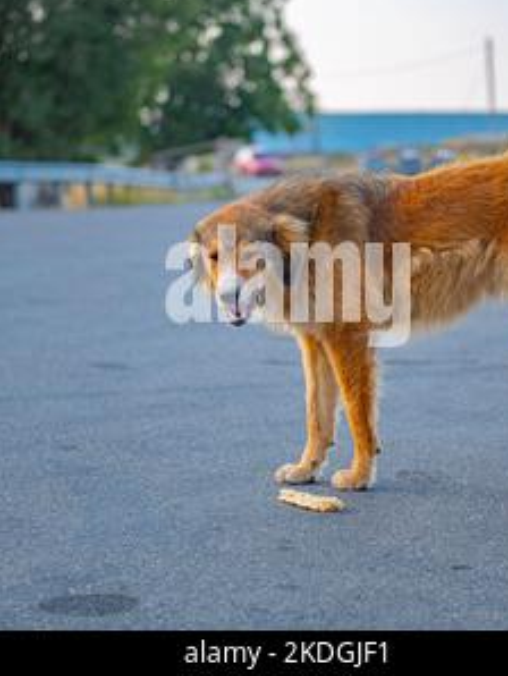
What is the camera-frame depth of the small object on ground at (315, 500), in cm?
520.3
